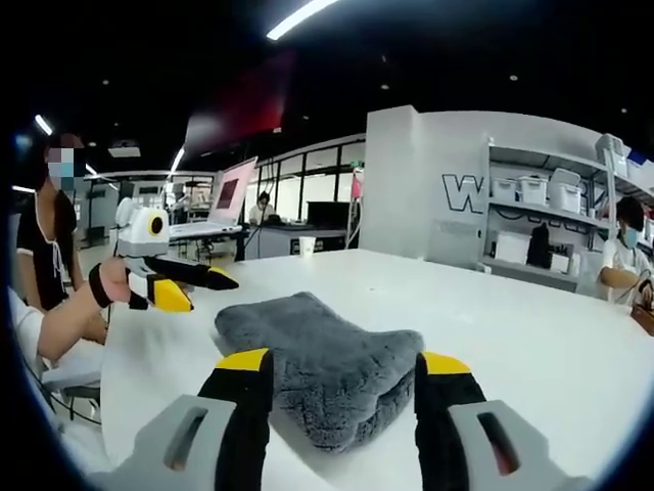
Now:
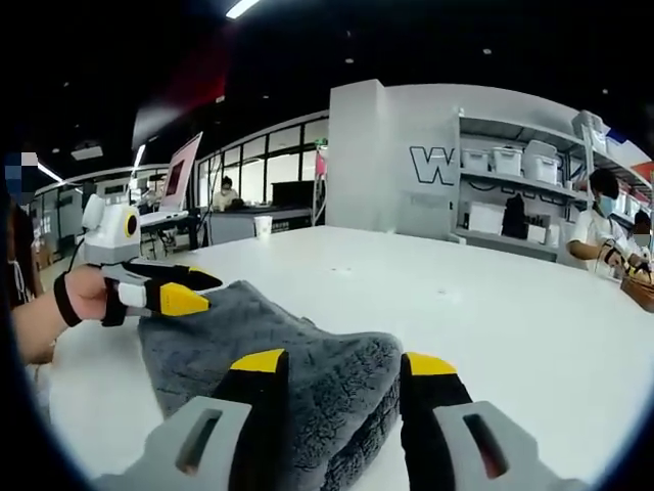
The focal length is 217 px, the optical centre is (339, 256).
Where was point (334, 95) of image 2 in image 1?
[371, 119]
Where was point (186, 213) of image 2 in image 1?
[240, 227]
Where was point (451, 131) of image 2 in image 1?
[481, 159]
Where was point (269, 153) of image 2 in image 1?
[305, 172]
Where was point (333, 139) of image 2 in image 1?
[369, 163]
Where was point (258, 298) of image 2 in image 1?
[320, 304]
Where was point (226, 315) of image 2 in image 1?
[299, 315]
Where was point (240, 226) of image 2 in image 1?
[277, 242]
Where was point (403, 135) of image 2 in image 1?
[435, 162]
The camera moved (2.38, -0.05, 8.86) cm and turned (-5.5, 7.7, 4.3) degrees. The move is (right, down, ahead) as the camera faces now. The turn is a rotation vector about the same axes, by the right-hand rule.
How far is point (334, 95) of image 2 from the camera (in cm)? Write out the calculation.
Same point in image 1: (371, 119)
Lens distortion: too large to triangulate
Depth by eye ~ 236.9 cm
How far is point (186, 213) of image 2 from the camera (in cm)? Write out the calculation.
Same point in image 1: (240, 227)
Lens distortion: too large to triangulate
Depth by eye ~ 50.1 cm
